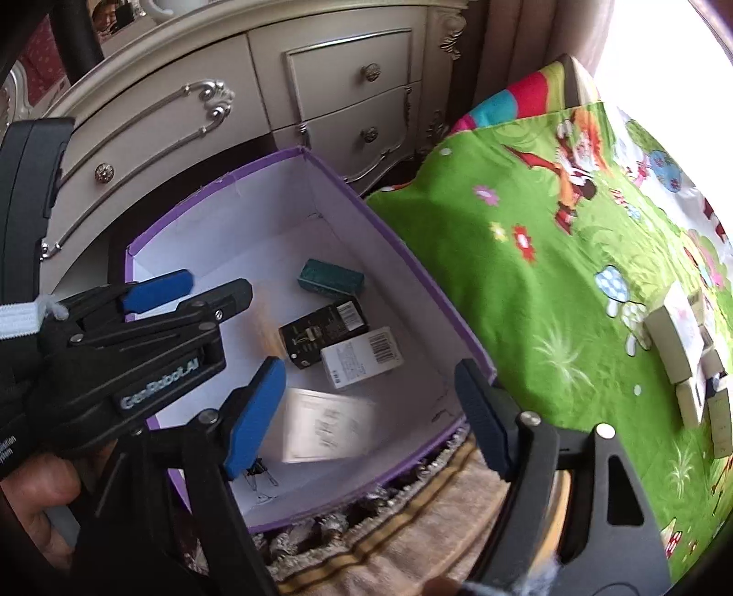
Input: depth of the teal box @ <332, 278>
(in m)
Output: 0.298
Input: Range to the green play mat @ <550, 275> (m)?
Output: 0.202
Input: Estimate the camera's range to the point at <434, 102>. (in m)
Output: 0.439
